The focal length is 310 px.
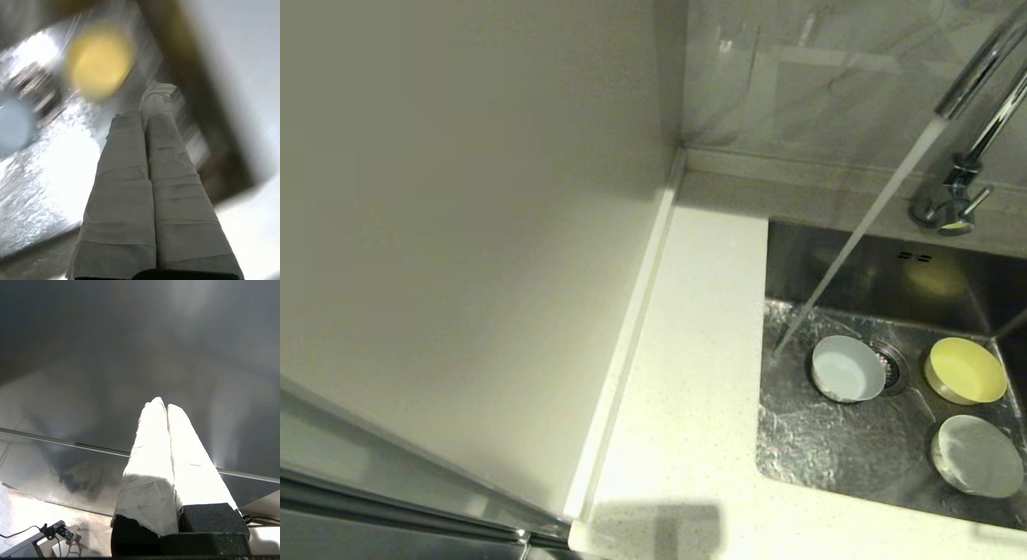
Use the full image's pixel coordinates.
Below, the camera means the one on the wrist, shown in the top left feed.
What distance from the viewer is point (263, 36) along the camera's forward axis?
1.303ft

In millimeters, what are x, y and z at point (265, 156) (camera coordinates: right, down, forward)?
(146, 19, 375)

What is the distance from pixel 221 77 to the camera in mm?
385

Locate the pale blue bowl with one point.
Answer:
(7, 126)

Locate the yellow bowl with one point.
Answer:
(99, 59)

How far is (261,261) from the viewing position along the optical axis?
1.187 feet

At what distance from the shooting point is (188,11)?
15.51 inches

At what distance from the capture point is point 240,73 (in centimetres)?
38.8

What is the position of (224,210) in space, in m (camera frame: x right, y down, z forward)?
(0.096, 0.082, 0.366)

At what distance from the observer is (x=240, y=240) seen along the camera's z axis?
1.192ft

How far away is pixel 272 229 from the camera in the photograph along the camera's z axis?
14.42 inches

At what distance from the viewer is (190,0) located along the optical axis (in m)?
0.396
